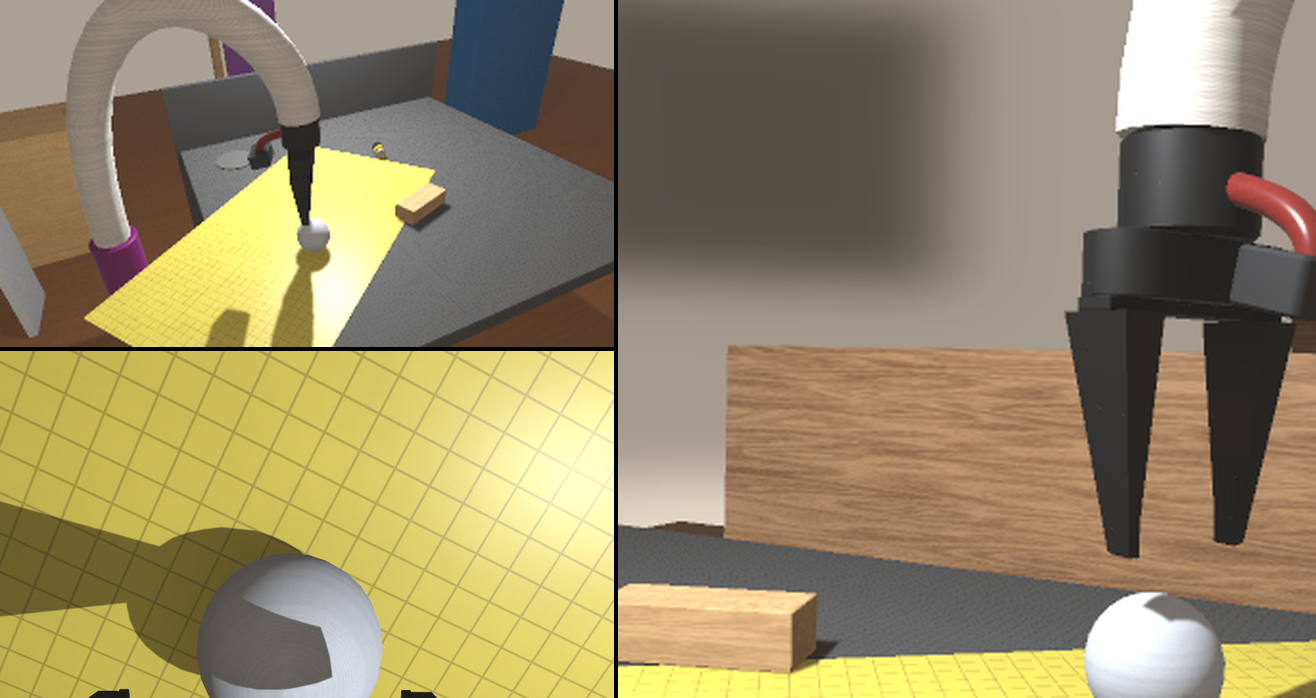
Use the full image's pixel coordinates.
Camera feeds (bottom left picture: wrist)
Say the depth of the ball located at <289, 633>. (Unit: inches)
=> 5.3
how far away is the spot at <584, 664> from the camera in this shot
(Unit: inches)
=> 7.9
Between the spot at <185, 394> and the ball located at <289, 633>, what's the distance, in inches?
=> 3.8
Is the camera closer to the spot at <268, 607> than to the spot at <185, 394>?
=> yes
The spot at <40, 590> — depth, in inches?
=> 7.5
